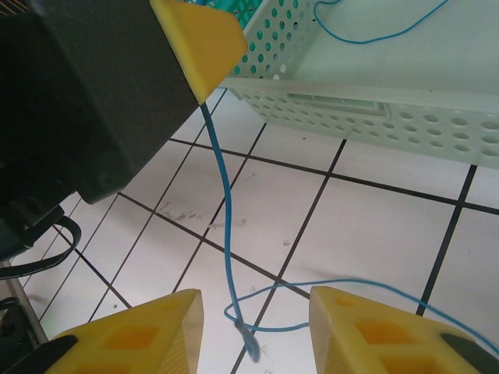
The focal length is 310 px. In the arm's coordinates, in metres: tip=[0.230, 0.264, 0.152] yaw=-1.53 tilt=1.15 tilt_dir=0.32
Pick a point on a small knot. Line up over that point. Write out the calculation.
Small knot: at (247, 330)
Where the gripper would land: (374, 354)
Error right in the picture ≈ -0.092 m
Error up in the picture ≈ 0.023 m
Picture right, in the arm's axes = (cos(yaw), sin(yaw)) = (cos(-1.53), sin(-1.53)) = (0.041, -0.999)
Picture up, in the arm's axes = (-sin(yaw), cos(yaw)) = (0.999, 0.041)
Move = error right · picture right + error up · picture up = -0.092 · (0.041, -0.999) + 0.023 · (0.999, 0.041) = (0.019, 0.093) m
New position = tip + move = (0.230, 0.264) + (0.019, 0.093) = (0.249, 0.357) m
Distance to move = √(0.019² + 0.093²) = 0.095 m
Lined up before moving (within 0.02 m)? 0.095 ≥ 0.02, so no
